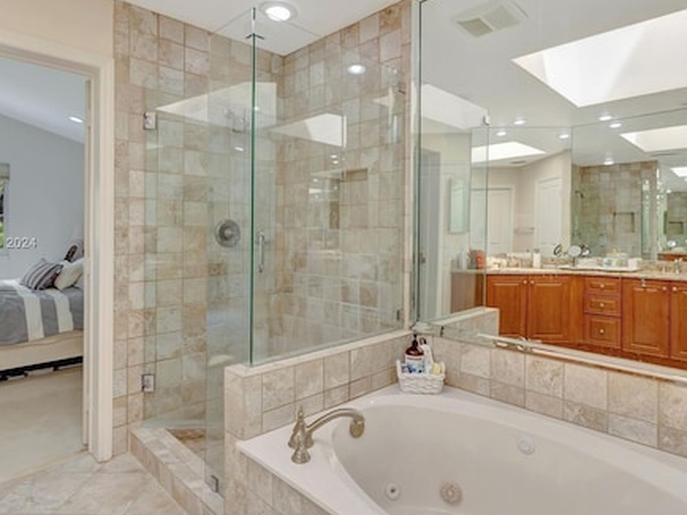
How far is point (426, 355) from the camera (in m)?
2.133
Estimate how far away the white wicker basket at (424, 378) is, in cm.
201.2
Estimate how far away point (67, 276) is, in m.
4.242
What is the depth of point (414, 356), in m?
2.094
